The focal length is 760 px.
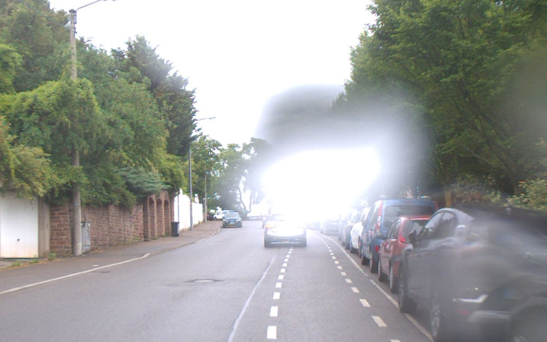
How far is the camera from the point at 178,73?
204 feet

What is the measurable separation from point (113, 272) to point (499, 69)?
10503 mm

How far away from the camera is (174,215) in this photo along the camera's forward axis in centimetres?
5046

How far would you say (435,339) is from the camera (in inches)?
355

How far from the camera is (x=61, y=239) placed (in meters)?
26.7

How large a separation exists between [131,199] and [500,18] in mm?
23478

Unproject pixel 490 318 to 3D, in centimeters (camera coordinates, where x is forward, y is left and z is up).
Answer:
(847, -240, -156)

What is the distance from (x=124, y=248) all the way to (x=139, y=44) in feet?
95.9

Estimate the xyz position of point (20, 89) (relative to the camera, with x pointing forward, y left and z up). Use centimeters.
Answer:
(3212, 1080, 332)

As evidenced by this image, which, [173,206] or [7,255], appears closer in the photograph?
[7,255]

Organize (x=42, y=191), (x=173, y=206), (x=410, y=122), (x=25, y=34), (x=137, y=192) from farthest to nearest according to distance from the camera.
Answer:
(x=173, y=206)
(x=137, y=192)
(x=25, y=34)
(x=42, y=191)
(x=410, y=122)

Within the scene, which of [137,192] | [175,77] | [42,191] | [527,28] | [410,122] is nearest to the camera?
[527,28]

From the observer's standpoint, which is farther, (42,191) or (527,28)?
(42,191)

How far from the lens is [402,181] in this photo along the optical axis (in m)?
34.2

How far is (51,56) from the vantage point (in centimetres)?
3403

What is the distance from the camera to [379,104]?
914 inches

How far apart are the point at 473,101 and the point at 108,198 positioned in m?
18.1

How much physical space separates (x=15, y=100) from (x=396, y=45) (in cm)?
1586

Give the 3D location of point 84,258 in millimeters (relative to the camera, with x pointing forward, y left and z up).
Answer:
(25949, 6539, -2875)

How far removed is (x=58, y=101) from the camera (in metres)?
25.9

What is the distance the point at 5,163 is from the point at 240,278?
31.6 ft

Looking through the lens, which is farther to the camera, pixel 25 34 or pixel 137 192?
pixel 137 192

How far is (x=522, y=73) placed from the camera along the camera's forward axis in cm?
1401
